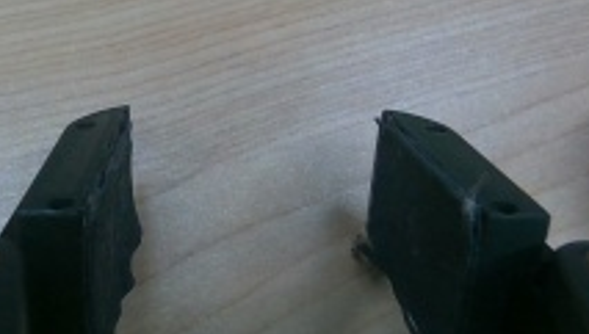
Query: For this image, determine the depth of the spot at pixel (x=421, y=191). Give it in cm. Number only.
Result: 8.3
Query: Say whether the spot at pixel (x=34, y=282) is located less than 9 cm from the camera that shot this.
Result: yes
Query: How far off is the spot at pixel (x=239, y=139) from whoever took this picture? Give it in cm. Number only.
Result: 11.8
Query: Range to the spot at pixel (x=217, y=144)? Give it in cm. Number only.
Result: 11.7
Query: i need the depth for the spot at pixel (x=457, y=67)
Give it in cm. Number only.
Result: 13.3
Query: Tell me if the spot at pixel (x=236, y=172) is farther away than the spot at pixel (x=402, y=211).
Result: yes
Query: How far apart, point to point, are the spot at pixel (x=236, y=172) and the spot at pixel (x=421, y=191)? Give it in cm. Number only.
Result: 4.2
